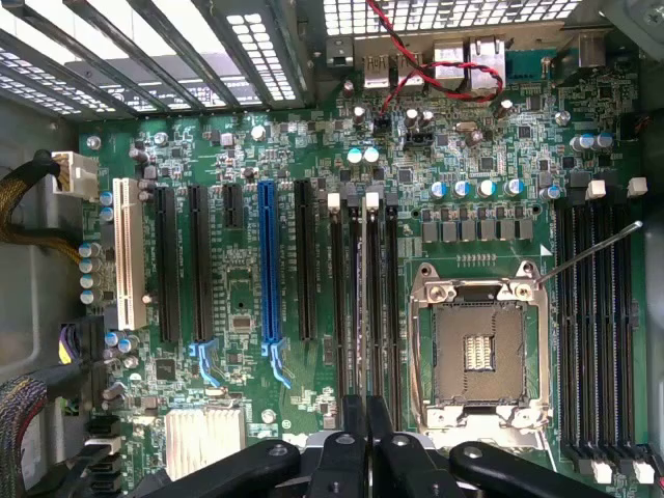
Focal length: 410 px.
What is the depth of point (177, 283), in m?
0.241
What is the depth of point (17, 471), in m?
0.172
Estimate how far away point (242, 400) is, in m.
0.241
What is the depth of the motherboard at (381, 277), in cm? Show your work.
Physical size ~ 31.8 cm
Endpoints: (82, 283), (643, 272)
Size in the image = sqrt((643 - 82)**2 + (283 - 272)**2) = 561 px
Depth = focal length * physical size / size in the image = 410 * 31.8 / 561 = 23.2 cm
